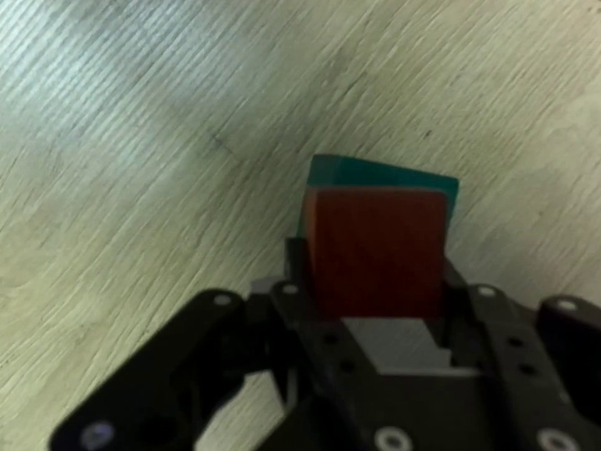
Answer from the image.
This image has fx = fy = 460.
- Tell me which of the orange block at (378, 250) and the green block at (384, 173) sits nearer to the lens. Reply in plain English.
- I'd say the orange block.
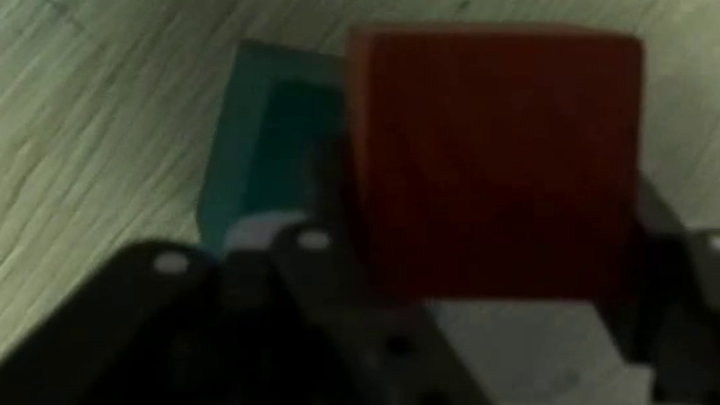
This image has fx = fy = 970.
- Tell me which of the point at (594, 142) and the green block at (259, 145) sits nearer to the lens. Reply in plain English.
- I'd say the point at (594, 142).
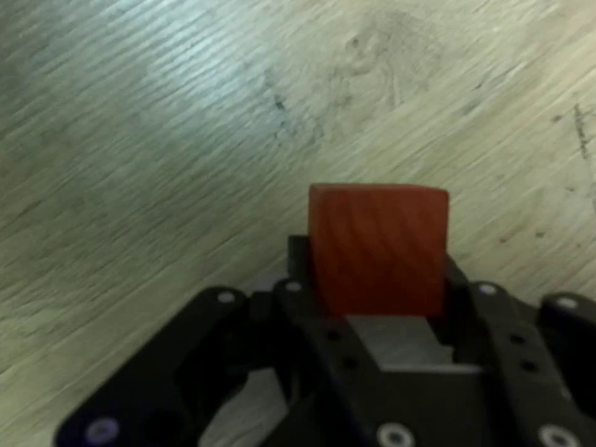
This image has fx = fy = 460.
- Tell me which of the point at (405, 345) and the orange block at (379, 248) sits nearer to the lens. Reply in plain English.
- I'd say the orange block at (379, 248).
